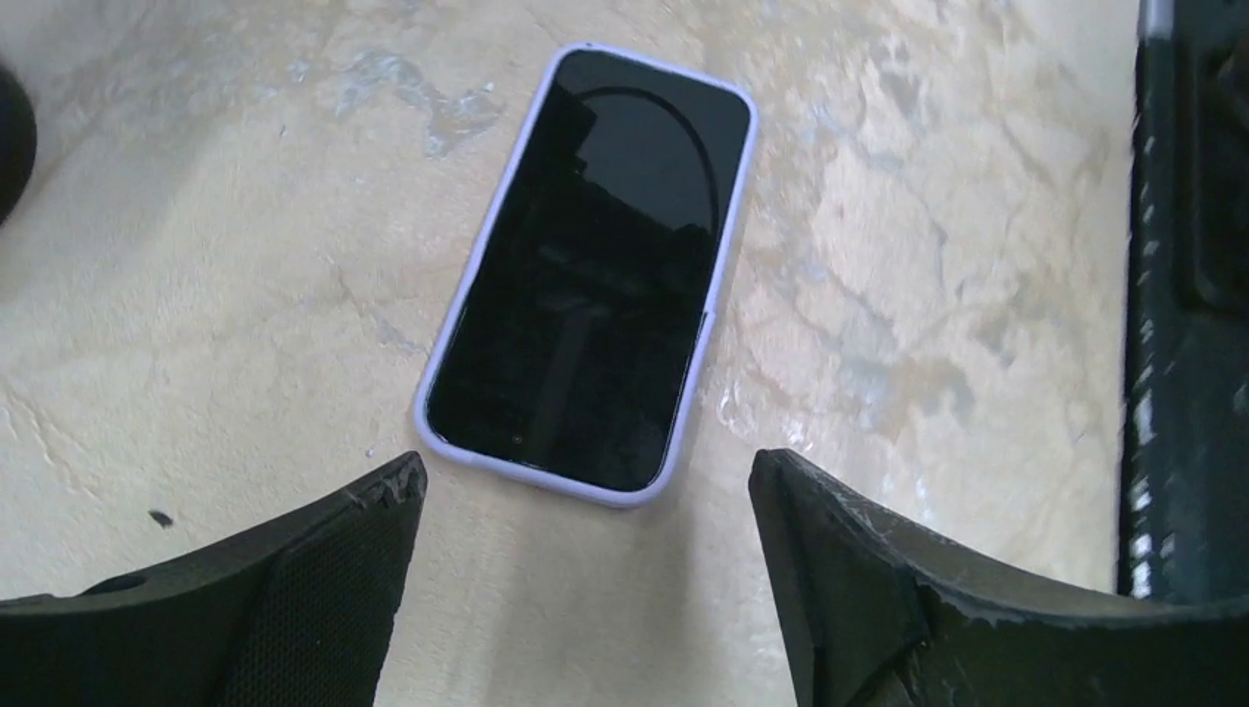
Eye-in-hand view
From the viewpoint of this photo, the phone is 8 inches away.
The phone is roughly 3 inches across.
